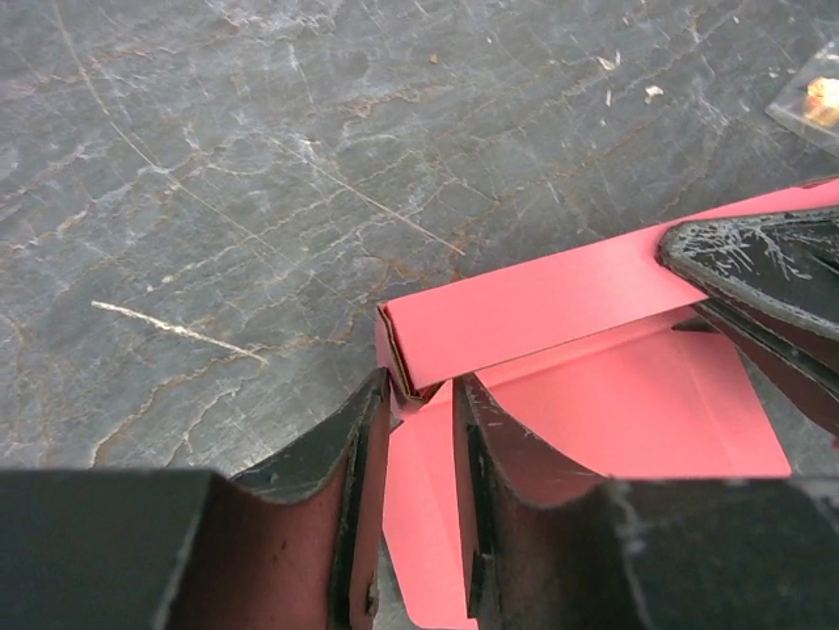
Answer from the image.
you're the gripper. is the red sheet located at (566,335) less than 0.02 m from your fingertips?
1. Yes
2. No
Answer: 2
